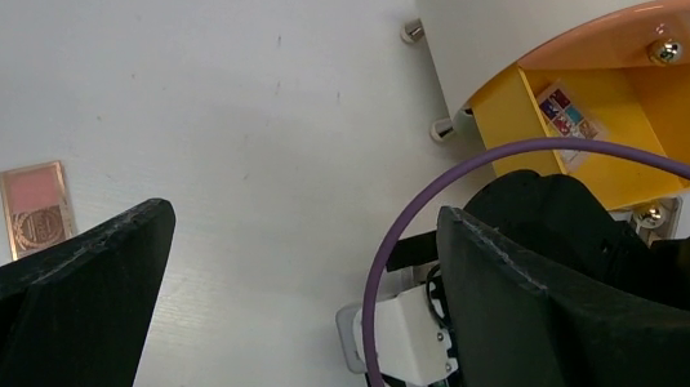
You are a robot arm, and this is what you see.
fingertip-to-small colourful palette located at (565, 114) distance = 40 cm.
the pinkish card located at (36, 210) left/right of gripper = Left.
remaining fingertip advance to the pinkish card located at (36, 210) = 14 cm.
